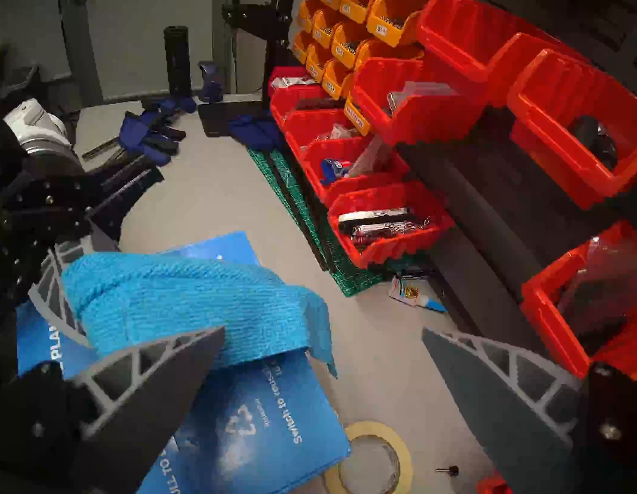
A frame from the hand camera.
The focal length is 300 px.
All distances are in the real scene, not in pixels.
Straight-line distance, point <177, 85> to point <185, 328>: 83.2 centimetres.
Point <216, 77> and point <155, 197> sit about 42.1 centimetres from each other.
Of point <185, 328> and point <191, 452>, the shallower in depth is point <185, 328>.
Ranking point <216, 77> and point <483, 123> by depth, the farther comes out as point <216, 77>.
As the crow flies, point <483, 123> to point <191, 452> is 47.0 centimetres.
